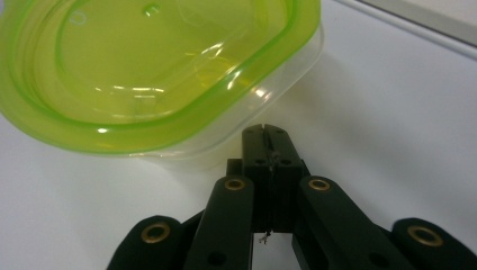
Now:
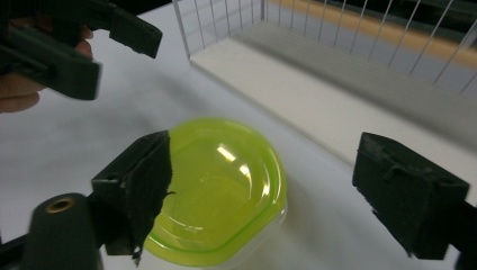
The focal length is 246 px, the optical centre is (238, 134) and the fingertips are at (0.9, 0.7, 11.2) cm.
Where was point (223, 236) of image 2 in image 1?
[187, 99]
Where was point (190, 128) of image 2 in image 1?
out of view
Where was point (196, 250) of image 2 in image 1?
[127, 124]
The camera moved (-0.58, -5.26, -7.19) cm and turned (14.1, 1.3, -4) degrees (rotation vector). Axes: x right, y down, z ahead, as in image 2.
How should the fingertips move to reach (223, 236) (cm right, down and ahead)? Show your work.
Match in image 1: (187, 99)
Lens distortion: small
Corrected for the turn = (187, 99) rotated by (-14.1, -1.3, 4) degrees = (182, 156)
Shift in y = 156 - 236 = -80 px
Pixels from centre = 156 - 134 = 22 px
Depth = (focal length * move down - pixels from centre * move ahead) / shift = (246 * (-5.26) - 22 * (-7.19)) / (-80) = (-1293.96 - (-158.18)) / (-80) = -1135.78 / (-80) = 14.2 cm
Right of the camera = (x - centre x) * depth / focal length = (223 - 238) * 14.2 / 246 = -0.9 cm
Down from the camera = (y - centre y) * depth / focal length = (236 - 134) * 14.2 / 246 = 5.9 cm
Offset = (right, down, depth) - fingertips = (-0.9, 5.9, 14.2) - (0.9, 0.7, 11.2) = (-1.8, 5.2, 3.0) cm
Between the fingers? no
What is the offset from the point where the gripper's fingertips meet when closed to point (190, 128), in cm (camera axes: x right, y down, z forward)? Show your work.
Match in image 1: out of view, so can't triangulate
Depth: about 19.0 cm
Right of the camera = (x - centre x) * depth / focal length = (190 - 238) * 19.0 / 246 = -3.7 cm
Down from the camera = (y - centre y) * depth / focal length = (128 - 134) * 19.0 / 246 = -0.5 cm
Offset = (right, down, depth) - fingertips = (-3.7, -0.5, 19.0) - (0.9, 0.7, 11.2) = (-4.6, -1.2, 7.8) cm
Between the fingers? no
